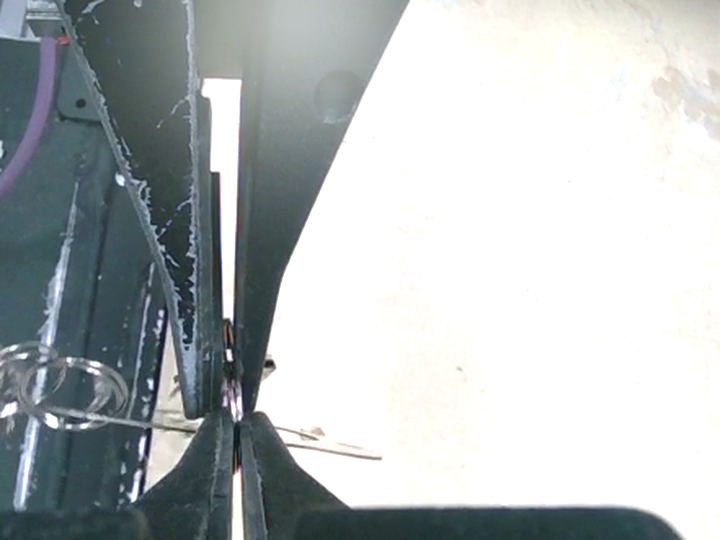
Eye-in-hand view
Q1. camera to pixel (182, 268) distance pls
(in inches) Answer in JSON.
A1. {"estimate_in": 5.0}

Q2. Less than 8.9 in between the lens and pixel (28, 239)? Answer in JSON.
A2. {"estimate": false}

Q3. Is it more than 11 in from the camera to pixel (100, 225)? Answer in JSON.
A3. {"estimate": true}

